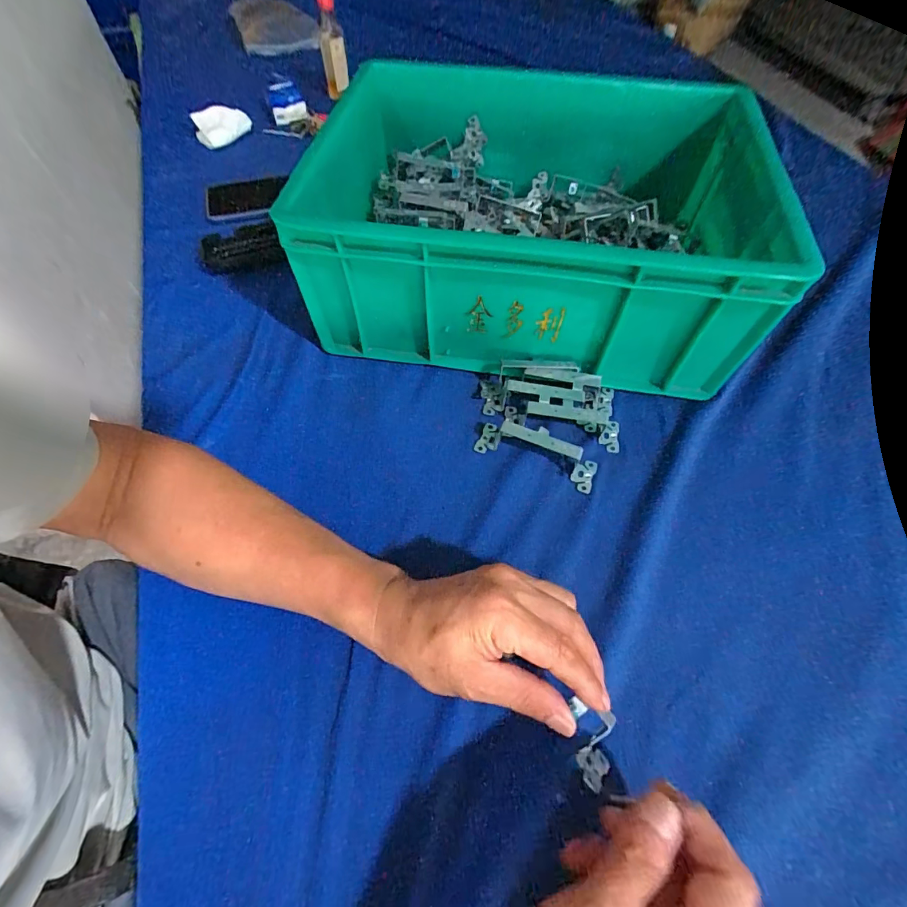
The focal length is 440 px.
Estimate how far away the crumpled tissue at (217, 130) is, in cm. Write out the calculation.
Endpoints: (196, 138), (250, 118)
Physical size ≈ 8.5 cm
Apparent size = √((250 - 196)² + (138 - 118)²) = 58 px
Depth = focal length × physical size / apparent size = 440 × 8.5 / 58 = 64.5 cm
